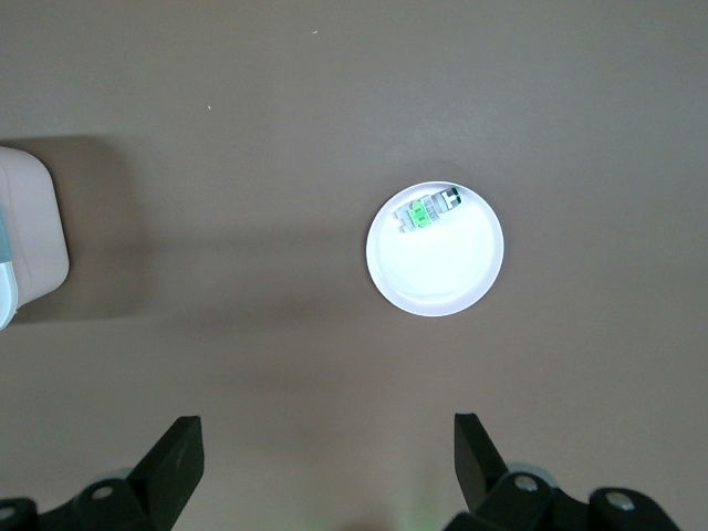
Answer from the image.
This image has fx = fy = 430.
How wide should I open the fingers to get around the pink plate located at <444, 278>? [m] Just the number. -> 0.188
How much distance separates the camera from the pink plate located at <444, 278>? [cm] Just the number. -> 59.7
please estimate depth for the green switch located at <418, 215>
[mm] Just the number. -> 555
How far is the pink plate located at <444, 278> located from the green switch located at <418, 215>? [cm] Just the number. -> 10.1
